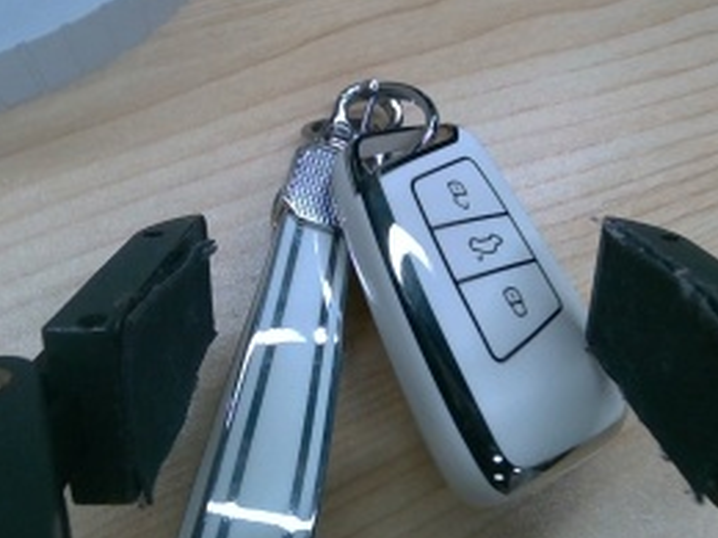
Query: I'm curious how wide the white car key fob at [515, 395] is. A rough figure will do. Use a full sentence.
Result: Edge to edge, the white car key fob at [515, 395] spans 3 cm.
